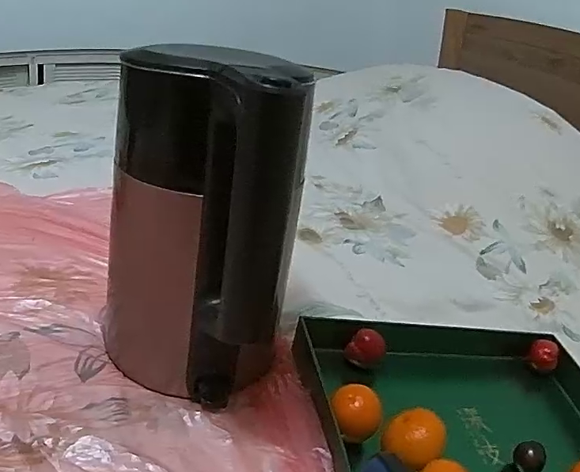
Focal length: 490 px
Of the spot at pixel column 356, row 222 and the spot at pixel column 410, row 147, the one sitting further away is the spot at pixel column 410, row 147.
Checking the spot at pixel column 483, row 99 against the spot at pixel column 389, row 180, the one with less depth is the spot at pixel column 389, row 180.
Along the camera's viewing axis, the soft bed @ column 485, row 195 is 78.4 centimeters out.
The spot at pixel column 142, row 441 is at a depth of 27.4 centimeters.
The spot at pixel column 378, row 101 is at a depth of 110.1 centimeters.
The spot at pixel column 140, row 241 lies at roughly 30.7 centimeters from the camera.
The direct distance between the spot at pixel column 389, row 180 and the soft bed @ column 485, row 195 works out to 17.2 centimeters.
